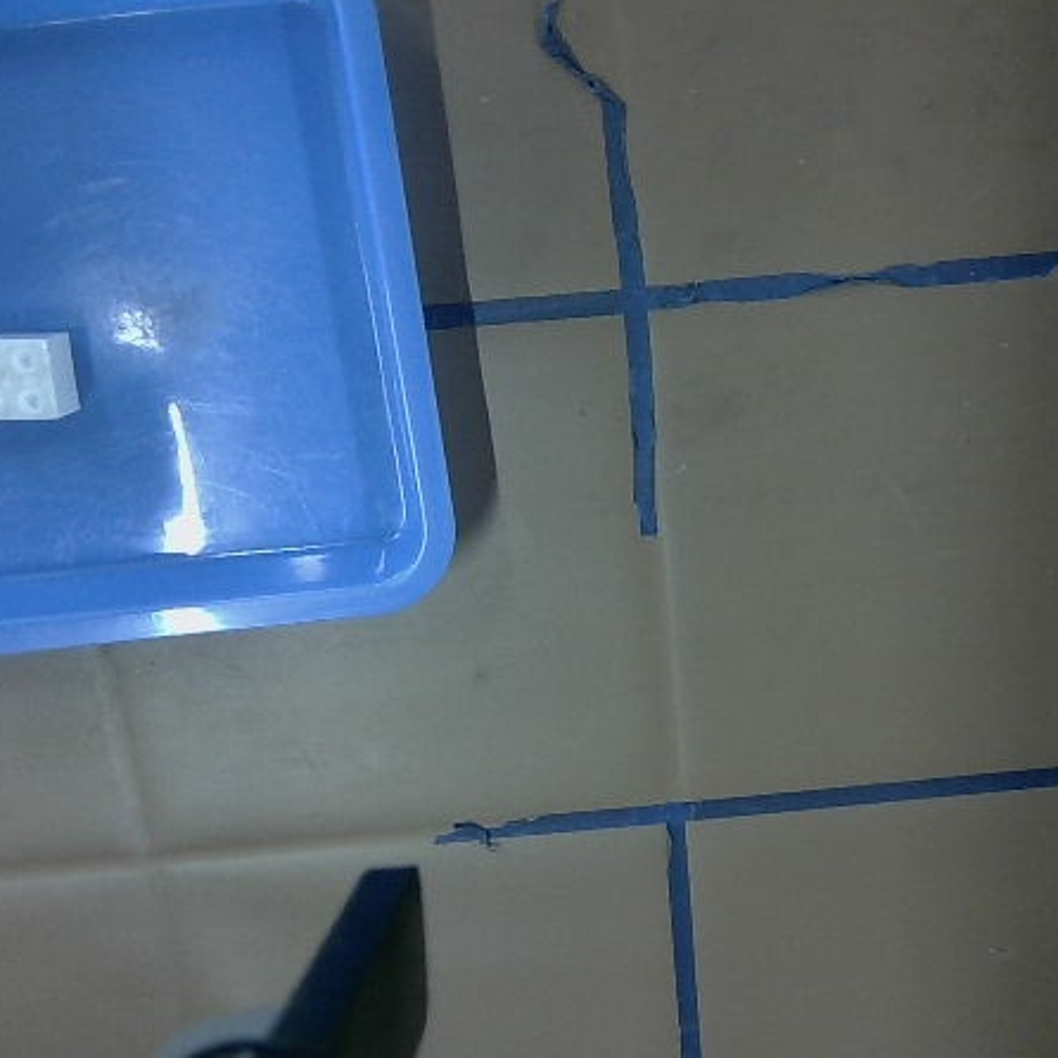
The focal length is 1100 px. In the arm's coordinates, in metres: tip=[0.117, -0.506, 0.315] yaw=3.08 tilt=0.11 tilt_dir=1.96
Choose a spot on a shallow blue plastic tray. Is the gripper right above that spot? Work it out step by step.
Shallow blue plastic tray: at (153, 150)
Where the gripper would land: (665, 471)
Offset right in the picture ~ -0.197 m
Offset up in the picture ~ 0.136 m
Picture right, in the arm's axes = (cos(yaw), sin(yaw)) = (cos(3.08), sin(3.08)) = (-0.998, 0.062)
Picture up, in the arm's axes = (-sin(yaw), cos(yaw)) = (-0.062, -0.998)
Move = offset right * picture right + offset up * picture up = -0.197 * (-0.998, 0.062) + 0.136 * (-0.062, -0.998) = (0.188, -0.148) m
Target = tip + move = (0.117, -0.506) + (0.188, -0.148) = (0.305, -0.654) m
Length of the move = sqrt(0.188**2 + (-0.148)**2) = 0.239 m
Lined up (within 0.02 m)? 0.239 >= 0.02, so no
